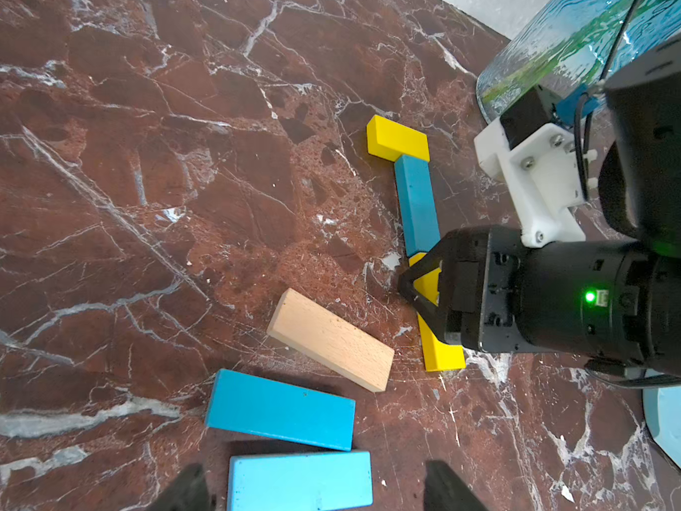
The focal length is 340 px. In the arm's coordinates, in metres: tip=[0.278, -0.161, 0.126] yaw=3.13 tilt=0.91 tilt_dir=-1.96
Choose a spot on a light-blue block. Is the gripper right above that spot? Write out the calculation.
Light-blue block: pixel (305, 483)
Going straight down, the gripper lands at: (230, 451)
Offset right in the image ≈ 0.042 m
Offset up in the image ≈ -0.017 m
Image right, in the arm's axes = (cos(yaw), sin(yaw)) = (cos(3.13), sin(3.13)) = (-1.000, 0.012)
Image up, in the arm's axes = (-sin(yaw), cos(yaw)) = (-0.012, -1.000)
Move = offset right * image right + offset up * image up = 0.042 * (-1.000, 0.012) + (-0.017) * (-0.012, -1.000) = (-0.042, 0.018) m
Target = tip + move = (0.278, -0.161) + (-0.042, 0.018) = (0.236, -0.143) m
Length of the move = sqrt((-0.042)^2 + 0.018^2) = 0.046 m
Lined up (within 0.02 m)? 0.046 >= 0.02, so no
